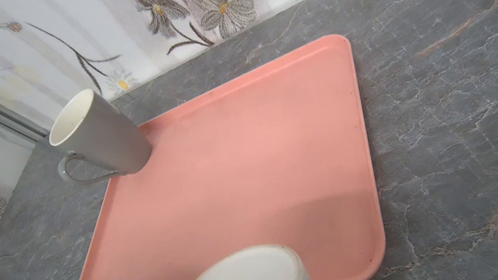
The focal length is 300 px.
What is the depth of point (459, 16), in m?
0.291
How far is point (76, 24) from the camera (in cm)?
52.7
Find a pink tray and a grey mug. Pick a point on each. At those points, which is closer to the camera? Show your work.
Pink tray: pixel (238, 182), depth ≈ 33.3 cm
Grey mug: pixel (100, 139), depth ≈ 37.5 cm
Compare the depths: 33.3 < 37.5
Closer to the camera: pink tray
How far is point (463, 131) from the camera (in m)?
0.242
